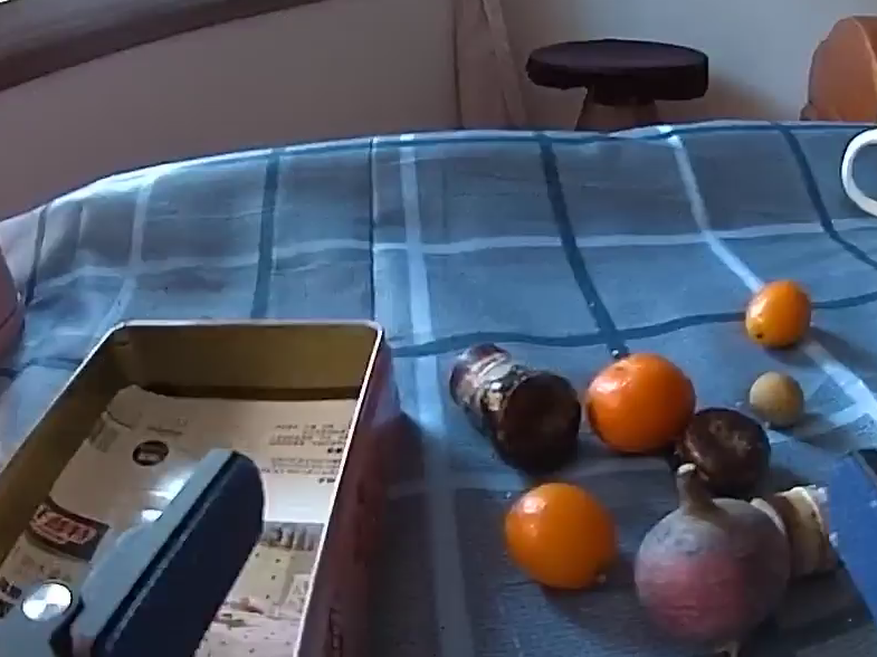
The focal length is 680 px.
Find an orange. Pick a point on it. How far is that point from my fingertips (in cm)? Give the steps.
Where the fingertips would meet: pixel (539, 437), depth ≈ 13.1 cm
Orange: pixel (558, 531), depth ≈ 22.0 cm
Forward = object depth − fingertip depth = 22.0 − 13.1 = 8.9 cm
Right of the fingertips ≈ 0.6 cm
Down from the fingertips ≈ 5.8 cm
Straight-line distance = √(forward² + right² + down²) = √(8.9² + 0.6² + 5.8²) = 10.6 cm
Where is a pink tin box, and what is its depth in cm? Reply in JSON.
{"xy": [296, 394], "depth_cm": 32.2}
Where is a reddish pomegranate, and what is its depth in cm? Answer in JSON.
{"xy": [713, 567], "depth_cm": 18.8}
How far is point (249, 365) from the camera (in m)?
0.315
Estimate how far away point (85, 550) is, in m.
0.217
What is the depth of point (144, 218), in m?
0.444
